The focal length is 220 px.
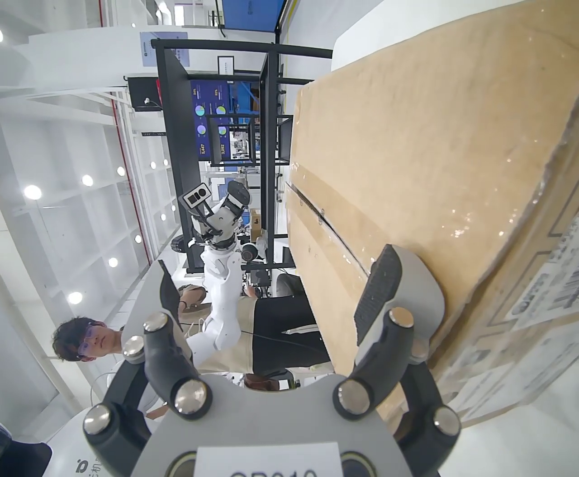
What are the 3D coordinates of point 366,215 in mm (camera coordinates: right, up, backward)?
(49, 11, -127)

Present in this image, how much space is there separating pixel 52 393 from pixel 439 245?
4.638 metres

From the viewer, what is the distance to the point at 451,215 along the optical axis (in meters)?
0.071

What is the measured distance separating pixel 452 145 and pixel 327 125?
4.86 inches

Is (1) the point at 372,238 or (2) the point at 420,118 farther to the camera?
(1) the point at 372,238

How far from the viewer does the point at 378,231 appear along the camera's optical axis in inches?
4.59

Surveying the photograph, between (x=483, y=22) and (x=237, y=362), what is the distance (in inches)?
37.33

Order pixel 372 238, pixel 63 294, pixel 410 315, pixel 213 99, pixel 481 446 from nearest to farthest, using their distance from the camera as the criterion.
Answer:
pixel 410 315 → pixel 372 238 → pixel 481 446 → pixel 213 99 → pixel 63 294

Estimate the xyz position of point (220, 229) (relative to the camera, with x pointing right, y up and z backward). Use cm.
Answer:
(-13.1, 1.1, -46.5)

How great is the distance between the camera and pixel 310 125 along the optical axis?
21.7cm

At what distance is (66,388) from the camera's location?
2778mm

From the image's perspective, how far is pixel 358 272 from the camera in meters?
0.145

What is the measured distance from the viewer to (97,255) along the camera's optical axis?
4.236 m

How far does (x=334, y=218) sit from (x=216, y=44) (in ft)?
2.365

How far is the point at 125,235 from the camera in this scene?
5.014m

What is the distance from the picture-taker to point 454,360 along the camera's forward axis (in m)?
0.081

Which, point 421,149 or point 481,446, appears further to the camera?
point 481,446

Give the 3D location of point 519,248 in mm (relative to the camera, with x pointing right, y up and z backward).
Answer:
(63, -3, -53)

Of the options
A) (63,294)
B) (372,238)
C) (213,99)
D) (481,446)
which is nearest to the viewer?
(372,238)

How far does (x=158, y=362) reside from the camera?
64mm

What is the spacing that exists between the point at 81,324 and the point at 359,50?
1.308 metres

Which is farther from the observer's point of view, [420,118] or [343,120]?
[343,120]

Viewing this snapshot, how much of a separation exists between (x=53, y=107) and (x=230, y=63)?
317.6 cm
